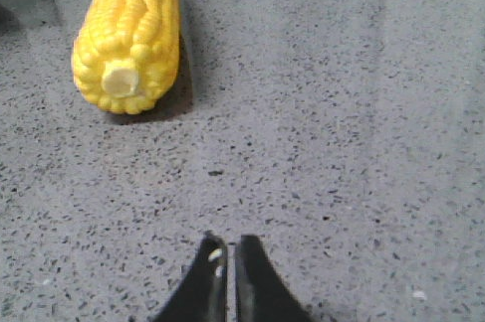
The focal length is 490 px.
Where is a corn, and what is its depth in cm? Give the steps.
Position in the image: (126, 44)
Endpoints: (80, 29), (178, 31)
Span in the image = sqrt((178 - 80)^2 + (31 - 29)^2) = 98 px
True span: about 4.6 cm
Depth = focal length * true span / span in the image = 490 * 4.6 / 98 = 23.0 cm
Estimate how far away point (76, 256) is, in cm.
17.4
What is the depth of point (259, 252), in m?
0.095
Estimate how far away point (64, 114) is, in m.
0.250
